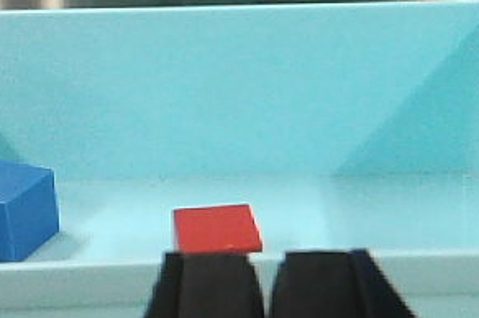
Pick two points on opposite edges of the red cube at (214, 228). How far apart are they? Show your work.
Physical span: about 3.6 cm
Edges: (174, 228), (258, 228)
Span in the image = 258 - 174 = 84 px
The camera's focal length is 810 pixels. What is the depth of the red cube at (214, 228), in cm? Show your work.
Distance from the camera = focal length * physical span / span in the image = 810 * 3.6 / 84 = 34.7 cm
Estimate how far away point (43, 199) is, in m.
0.387
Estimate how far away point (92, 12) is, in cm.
41.9
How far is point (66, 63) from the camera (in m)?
0.427
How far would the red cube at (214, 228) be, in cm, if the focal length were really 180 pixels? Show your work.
Distance from the camera = focal length * physical span / span in the image = 180 * 3.6 / 84 = 7.7 cm
